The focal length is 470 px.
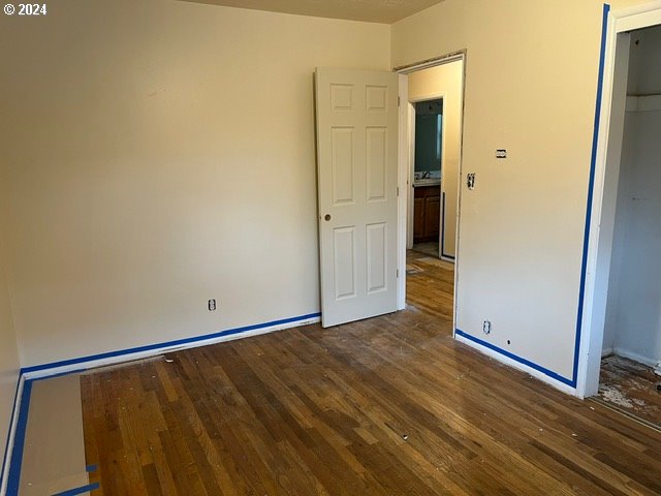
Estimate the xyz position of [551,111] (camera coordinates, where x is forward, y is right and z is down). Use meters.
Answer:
(2.75, 1.28, -0.79)

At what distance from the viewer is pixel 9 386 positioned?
266cm

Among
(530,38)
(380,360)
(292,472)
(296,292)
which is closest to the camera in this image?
(292,472)

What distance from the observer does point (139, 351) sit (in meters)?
3.50

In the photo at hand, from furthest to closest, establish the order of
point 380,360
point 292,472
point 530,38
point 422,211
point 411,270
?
point 422,211
point 411,270
point 380,360
point 530,38
point 292,472

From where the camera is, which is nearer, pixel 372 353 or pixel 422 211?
pixel 372 353

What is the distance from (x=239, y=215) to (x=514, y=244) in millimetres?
2005

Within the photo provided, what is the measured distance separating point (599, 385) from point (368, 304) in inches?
73.4

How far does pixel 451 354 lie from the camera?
3.44 m

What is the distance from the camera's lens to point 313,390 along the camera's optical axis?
299cm

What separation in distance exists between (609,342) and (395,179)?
2.04 meters

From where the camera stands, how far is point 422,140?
7262mm

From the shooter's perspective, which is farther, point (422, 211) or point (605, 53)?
point (422, 211)

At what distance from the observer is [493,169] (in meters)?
3.20

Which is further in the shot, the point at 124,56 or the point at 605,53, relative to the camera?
the point at 124,56

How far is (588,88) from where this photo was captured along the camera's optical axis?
2535 mm

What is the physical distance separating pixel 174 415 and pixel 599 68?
2.98m

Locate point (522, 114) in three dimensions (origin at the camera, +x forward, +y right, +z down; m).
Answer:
(2.94, 1.19, -0.83)

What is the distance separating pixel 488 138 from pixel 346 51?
1.42 metres

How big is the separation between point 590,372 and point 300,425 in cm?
170

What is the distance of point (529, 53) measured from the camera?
2838 millimetres

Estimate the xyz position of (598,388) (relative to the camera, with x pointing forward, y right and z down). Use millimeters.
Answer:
(2871, 1621, 846)

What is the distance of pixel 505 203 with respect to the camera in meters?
3.14
